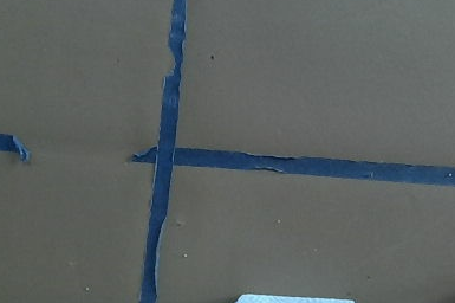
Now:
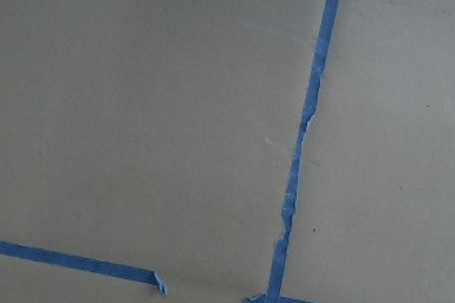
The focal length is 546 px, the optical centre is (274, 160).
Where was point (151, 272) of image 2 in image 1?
[9, 137]
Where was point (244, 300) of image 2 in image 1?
[129, 157]
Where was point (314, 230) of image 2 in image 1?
[214, 57]
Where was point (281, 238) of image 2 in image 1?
[171, 73]
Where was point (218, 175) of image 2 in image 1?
[83, 5]
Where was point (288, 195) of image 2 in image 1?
[175, 18]
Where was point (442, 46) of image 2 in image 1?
out of view
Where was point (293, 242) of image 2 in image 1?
[187, 76]
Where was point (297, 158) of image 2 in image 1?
out of view
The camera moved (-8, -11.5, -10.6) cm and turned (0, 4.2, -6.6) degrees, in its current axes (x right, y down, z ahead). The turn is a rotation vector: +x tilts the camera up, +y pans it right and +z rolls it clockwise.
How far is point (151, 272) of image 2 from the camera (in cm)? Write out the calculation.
Match in image 1: (9, 137)
Lens distortion: small
Without the rotation = (9, 137) rotated by (0, -4.2, 6.6) degrees = (-38, 102)
Disparity in x = -38 - 151 = -189 px
Pixels from centre = -38 - 274 = -312 px
Depth = (focal length · move right - pixels from centre · move ahead) / disparity = (546 · (-8) - (-312) · (-10.6)) / (-189) = (-4368 - 3307.2) / (-189) = -7675.2 / (-189) = 40.6 cm
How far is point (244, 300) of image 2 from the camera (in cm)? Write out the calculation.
Match in image 1: (129, 157)
Lens distortion: small
Without the rotation = (129, 157) rotated by (0, -4.2, 6.6) degrees = (87, 138)
Disparity in y = 138 - 300 = -162 px
Pixels from centre = 138 - 160 = -22 px
Depth = (focal length · move down - pixels from centre · move ahead) / disparity = (546 · (-11.5) - (-22) · (-10.6)) / (-162) = (-6279 - 233.2) / (-162) = -6512.2 / (-162) = 40.2 cm
